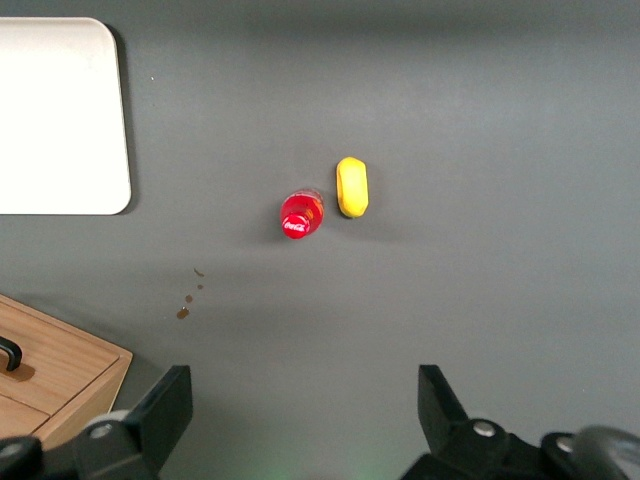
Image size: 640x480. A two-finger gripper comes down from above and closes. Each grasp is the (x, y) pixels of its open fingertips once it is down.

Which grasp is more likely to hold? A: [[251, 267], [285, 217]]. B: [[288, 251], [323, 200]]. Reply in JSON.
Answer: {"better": "B", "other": "finger_hits_object"}

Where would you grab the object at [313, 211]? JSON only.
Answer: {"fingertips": [[265, 223], [327, 204]]}

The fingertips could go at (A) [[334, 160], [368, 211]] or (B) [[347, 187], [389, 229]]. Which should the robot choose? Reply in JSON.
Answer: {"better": "A", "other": "finger_hits_object"}

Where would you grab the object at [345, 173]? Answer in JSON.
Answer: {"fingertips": [[330, 166], [371, 206]]}

